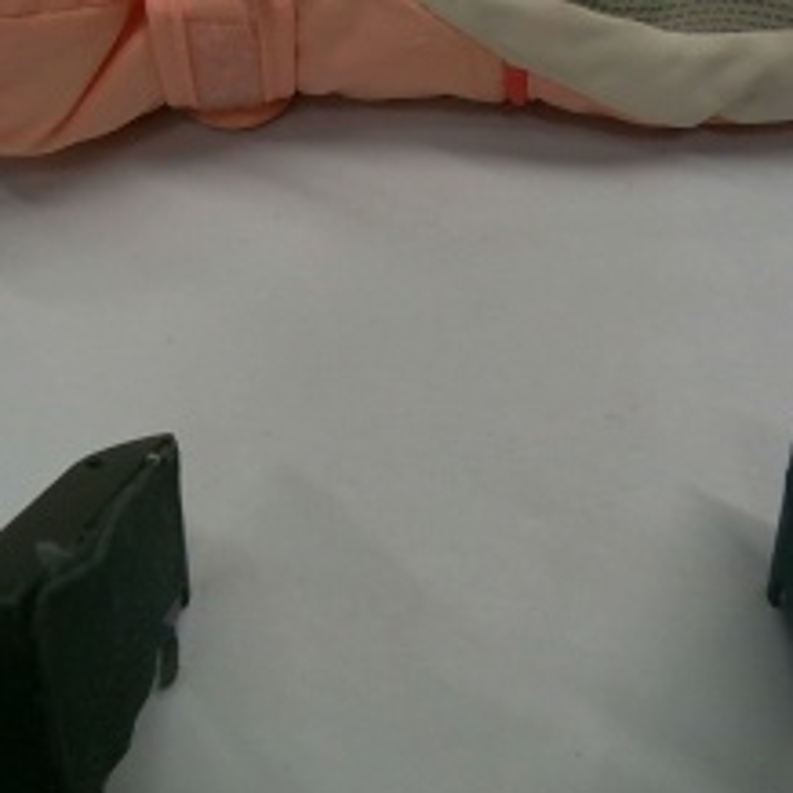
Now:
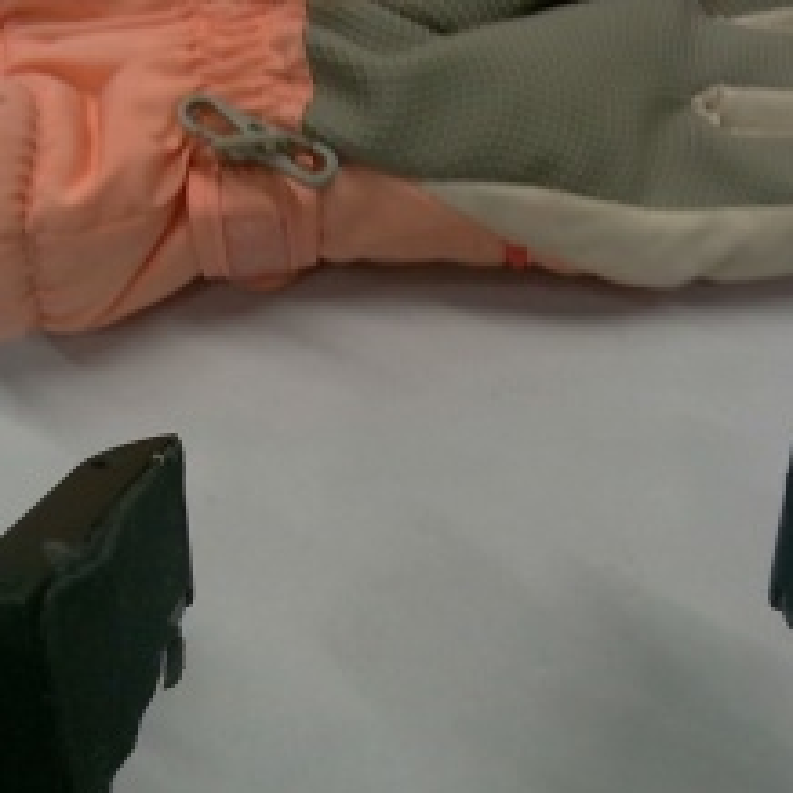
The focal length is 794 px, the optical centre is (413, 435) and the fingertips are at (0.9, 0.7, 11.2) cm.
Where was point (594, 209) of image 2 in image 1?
[605, 23]
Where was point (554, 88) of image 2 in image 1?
out of view
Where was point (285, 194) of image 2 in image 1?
out of view
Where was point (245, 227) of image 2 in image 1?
[211, 32]
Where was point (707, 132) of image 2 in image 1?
out of view
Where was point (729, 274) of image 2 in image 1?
[751, 114]
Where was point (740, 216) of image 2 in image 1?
[767, 38]
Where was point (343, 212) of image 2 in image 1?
[323, 19]
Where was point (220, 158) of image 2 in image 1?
out of view
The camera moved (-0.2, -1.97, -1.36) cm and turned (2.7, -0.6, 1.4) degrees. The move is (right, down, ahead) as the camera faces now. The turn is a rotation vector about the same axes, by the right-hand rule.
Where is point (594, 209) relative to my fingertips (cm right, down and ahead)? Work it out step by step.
Same point in image 1: (605, 23)
Lens distortion: small
Without the rotation = (605, 23) rotated by (-2.7, 0.6, -1.4) degrees = (600, 64)
Disparity in y = 64 - 209 = -145 px
Pixels from centre = 64 - 435 = -371 px
Depth = (focal length * move down - pixels from centre * move ahead) / disparity = (794 * (-1.97) - (-371) * (-1.36)) / (-145) = (-1564.18 - 504.56) / (-145) = -2068.74 / (-145) = 14.3 cm
Right of the camera = (x - centre x) * depth / focal length = (594 - 413) * 14.3 / 794 = 3.3 cm
Down from the camera = (y - centre y) * depth / focal length = (209 - 435) * 14.3 / 794 = -4.1 cm
From the fingertips = (right, down, depth) - fingertips = (3.3, -4.1, 14.3) - (0.9, 0.7, 11.2) = (2.4, -4.8, 3.1) cm
Between the fingers? no
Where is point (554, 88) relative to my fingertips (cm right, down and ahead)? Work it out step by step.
Same point in image 1: out of view, so can't triangulate
Estimated depth ≈ 13.7 cm
Right of the camera = (x - centre x) * depth / focal length = (554 - 413) * 13.7 / 794 = 2.4 cm
Down from the camera = (y - centre y) * depth / focal length = (88 - 435) * 13.7 / 794 = -6.0 cm
From the fingertips = (right, down, depth) - fingertips = (2.4, -6.0, 13.7) - (0.9, 0.7, 11.2) = (1.5, -6.7, 2.5) cm
Between the fingers? no
